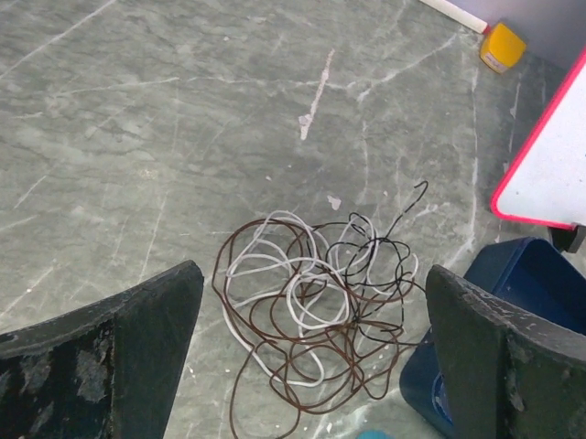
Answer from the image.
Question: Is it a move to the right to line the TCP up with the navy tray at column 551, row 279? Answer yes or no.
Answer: Yes.

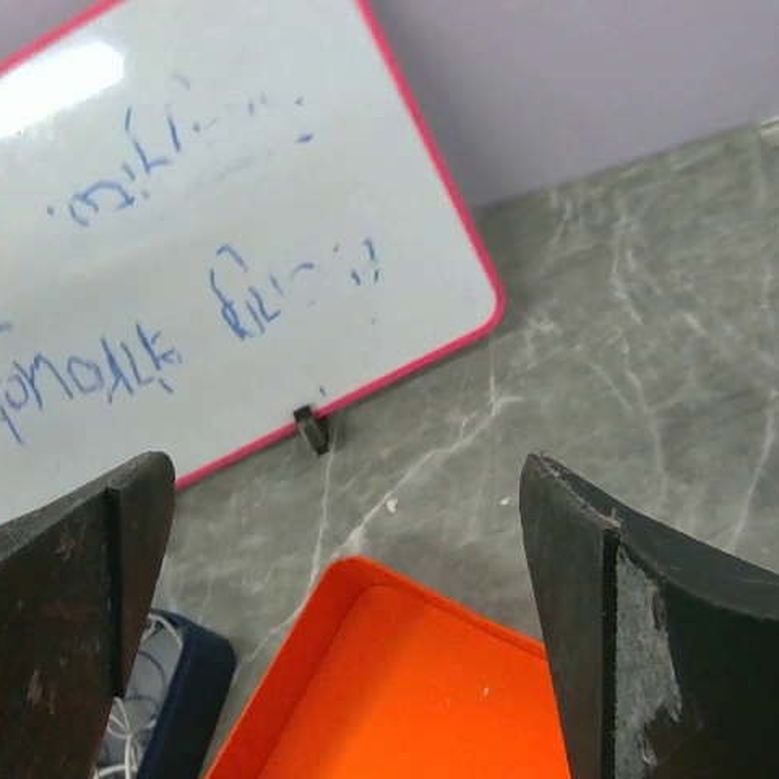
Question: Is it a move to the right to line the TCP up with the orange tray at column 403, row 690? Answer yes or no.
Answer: Yes.

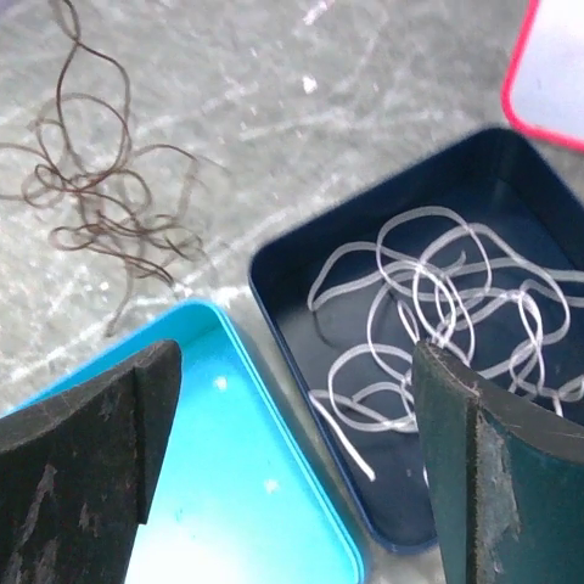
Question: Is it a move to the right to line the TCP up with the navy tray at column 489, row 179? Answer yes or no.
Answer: Yes.

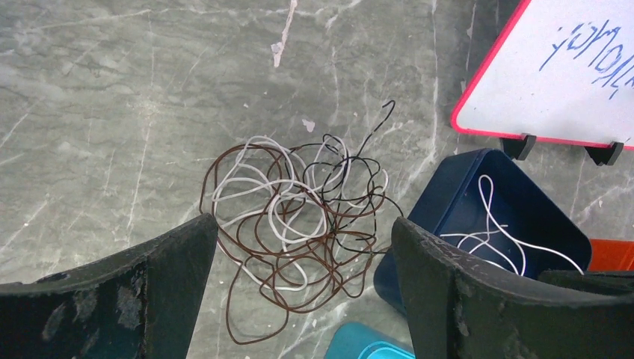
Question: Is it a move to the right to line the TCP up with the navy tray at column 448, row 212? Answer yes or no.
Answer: Yes.

